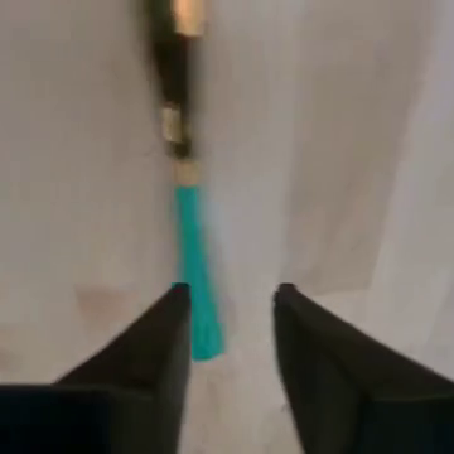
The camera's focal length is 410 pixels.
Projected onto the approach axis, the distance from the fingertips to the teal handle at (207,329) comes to 8 cm.
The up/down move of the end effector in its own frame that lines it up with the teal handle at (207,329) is 6 cm down.
